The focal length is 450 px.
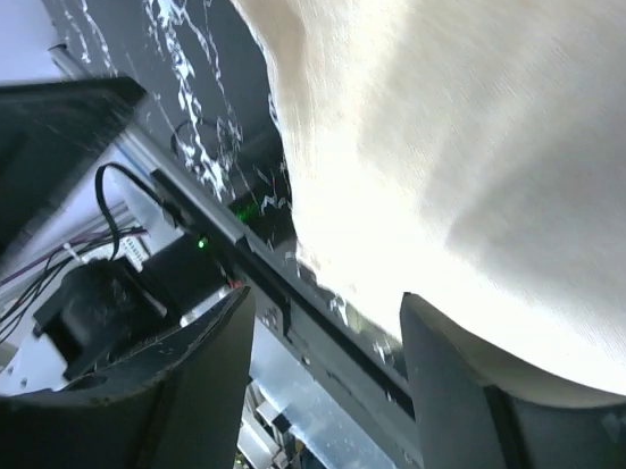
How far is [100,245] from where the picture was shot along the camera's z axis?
69.3 centimetres

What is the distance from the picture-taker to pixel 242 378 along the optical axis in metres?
0.132

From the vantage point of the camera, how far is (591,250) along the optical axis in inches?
4.77

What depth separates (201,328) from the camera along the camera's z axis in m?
0.105

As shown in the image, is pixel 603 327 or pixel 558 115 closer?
pixel 558 115

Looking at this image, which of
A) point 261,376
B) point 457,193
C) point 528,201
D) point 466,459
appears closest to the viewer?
point 466,459

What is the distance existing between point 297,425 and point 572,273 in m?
0.665

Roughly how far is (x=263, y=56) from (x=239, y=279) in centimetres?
24.9

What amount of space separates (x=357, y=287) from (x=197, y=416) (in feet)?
0.550

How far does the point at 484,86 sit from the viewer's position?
4.65 inches

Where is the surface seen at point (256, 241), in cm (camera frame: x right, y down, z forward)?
(-4.4, 0.5, 34.8)

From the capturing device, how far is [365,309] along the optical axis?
0.259 metres

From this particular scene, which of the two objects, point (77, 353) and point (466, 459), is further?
point (77, 353)

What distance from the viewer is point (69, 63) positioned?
472 millimetres

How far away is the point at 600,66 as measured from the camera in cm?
9.4

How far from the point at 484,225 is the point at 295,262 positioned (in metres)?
0.177

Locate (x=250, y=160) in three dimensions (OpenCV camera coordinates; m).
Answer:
(-0.037, -0.044, 0.266)

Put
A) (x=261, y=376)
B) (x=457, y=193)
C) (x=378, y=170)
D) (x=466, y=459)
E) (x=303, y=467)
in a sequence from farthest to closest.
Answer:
(x=303, y=467)
(x=261, y=376)
(x=378, y=170)
(x=457, y=193)
(x=466, y=459)

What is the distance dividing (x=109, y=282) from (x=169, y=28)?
0.203m

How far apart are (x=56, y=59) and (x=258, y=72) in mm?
429

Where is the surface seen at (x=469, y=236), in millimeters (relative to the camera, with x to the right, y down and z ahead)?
(56, 1, 157)

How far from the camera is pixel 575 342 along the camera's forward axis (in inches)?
5.75
